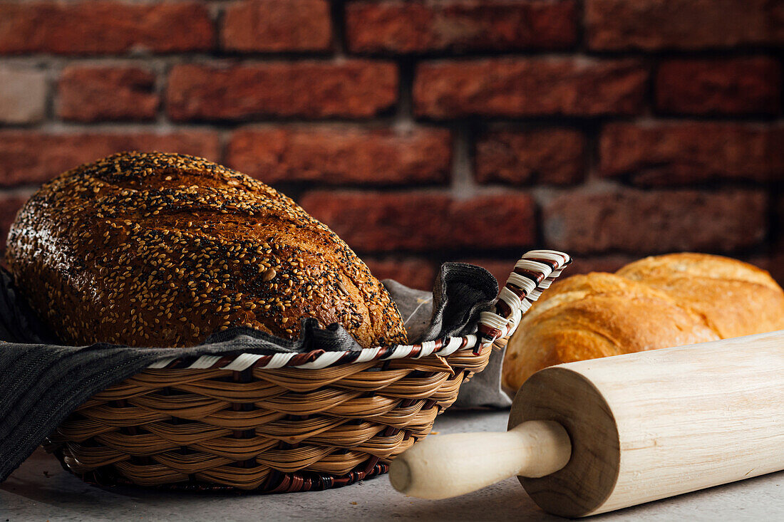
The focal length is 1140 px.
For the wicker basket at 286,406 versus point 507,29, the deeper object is point 507,29.
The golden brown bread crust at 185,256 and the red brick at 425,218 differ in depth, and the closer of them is the golden brown bread crust.
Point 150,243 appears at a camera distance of 24.0 inches.
